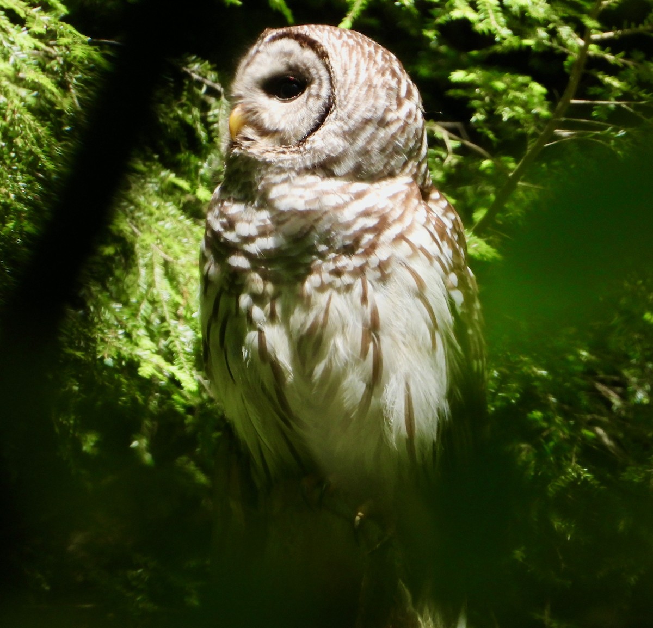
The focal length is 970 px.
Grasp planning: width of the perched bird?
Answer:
Looks like 18.8 cm.
